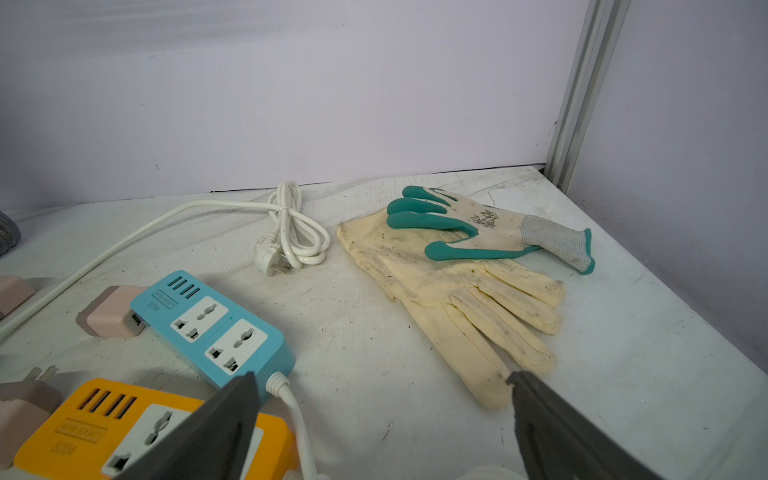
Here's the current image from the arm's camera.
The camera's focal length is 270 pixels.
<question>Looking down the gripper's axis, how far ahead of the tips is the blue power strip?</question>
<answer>8.6cm</answer>
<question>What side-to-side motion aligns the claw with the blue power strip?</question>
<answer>left by 11.5cm</answer>
